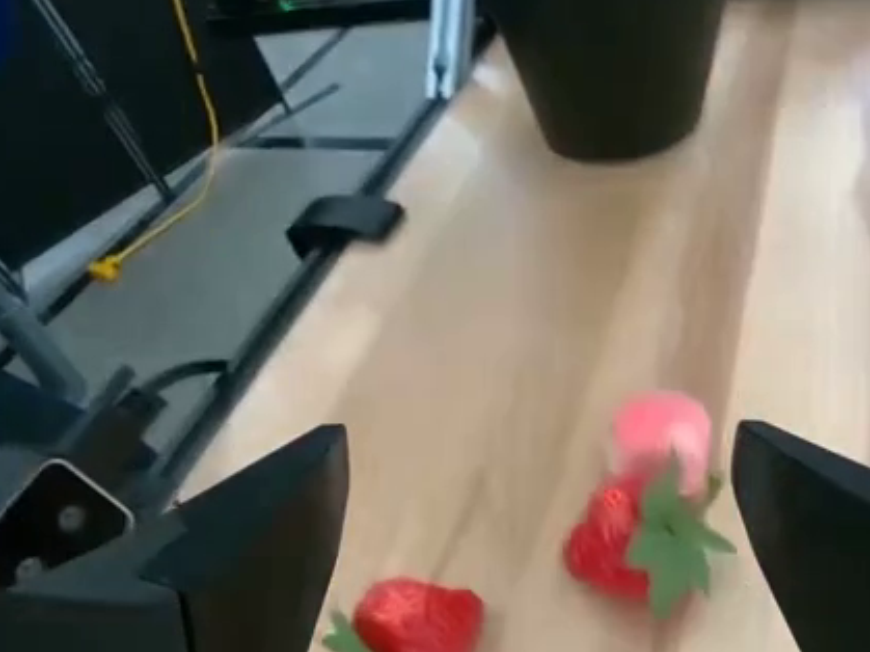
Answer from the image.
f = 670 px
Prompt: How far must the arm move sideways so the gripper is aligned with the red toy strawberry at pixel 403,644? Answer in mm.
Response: Left: 28 mm

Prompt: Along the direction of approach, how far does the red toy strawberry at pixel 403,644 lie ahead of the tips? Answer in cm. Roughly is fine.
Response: Approximately 3 cm

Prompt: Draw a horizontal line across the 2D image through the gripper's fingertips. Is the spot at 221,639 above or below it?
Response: Below

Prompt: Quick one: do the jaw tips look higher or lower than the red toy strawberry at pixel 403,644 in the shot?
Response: Higher

